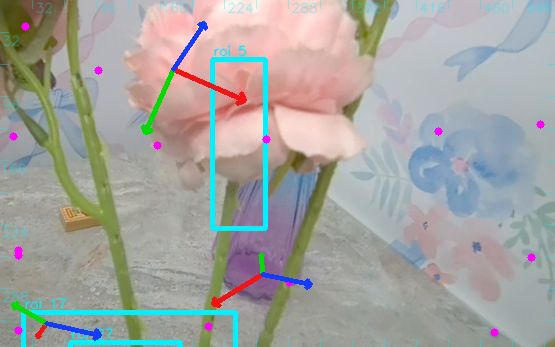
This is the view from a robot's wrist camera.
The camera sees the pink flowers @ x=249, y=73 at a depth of 115 millimetres.
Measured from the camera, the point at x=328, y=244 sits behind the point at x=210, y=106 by 537 millimetres.
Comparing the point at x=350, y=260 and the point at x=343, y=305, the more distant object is the point at x=350, y=260.
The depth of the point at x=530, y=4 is 564 millimetres.
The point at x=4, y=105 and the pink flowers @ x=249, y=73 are 75 millimetres apart.
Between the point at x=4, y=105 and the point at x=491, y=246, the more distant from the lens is the point at x=491, y=246.
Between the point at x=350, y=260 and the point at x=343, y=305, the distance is 94 millimetres.
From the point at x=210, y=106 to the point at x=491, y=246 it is 599 millimetres.
